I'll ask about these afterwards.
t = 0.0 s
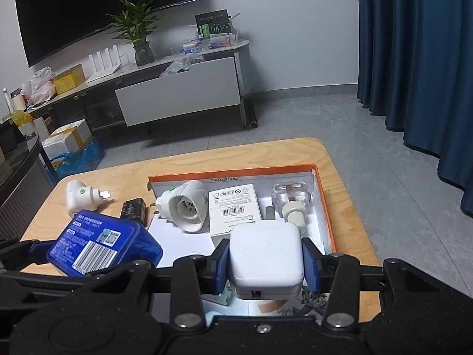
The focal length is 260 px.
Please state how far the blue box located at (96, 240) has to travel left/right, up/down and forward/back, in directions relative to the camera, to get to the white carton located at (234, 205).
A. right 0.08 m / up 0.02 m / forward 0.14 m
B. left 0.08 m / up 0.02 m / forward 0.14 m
A
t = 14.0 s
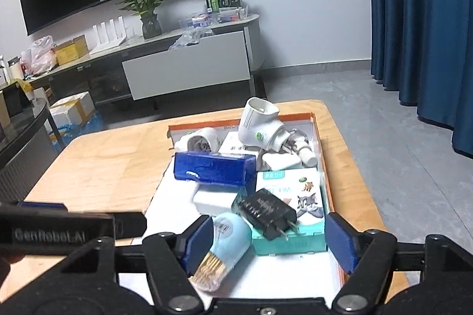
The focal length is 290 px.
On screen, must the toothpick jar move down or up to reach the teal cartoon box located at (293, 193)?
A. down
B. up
B
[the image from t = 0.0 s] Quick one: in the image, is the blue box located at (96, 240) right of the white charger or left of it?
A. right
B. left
B
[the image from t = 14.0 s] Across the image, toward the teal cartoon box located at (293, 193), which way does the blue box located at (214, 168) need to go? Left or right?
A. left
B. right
B
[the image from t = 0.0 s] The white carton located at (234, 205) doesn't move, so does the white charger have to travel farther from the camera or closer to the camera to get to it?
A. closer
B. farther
B
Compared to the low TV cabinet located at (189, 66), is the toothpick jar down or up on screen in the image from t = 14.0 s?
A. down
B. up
A
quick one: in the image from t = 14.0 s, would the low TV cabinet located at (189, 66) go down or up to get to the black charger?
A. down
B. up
A
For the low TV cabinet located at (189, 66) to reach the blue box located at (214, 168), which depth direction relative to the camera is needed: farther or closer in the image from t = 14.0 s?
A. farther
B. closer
B
